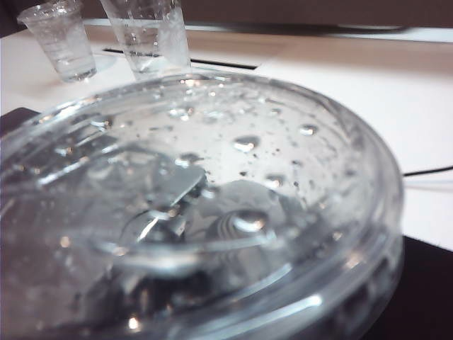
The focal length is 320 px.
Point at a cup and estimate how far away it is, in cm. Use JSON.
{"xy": [148, 26], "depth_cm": 33.1}
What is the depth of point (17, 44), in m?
0.85
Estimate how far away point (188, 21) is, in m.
0.64
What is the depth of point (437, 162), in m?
0.25
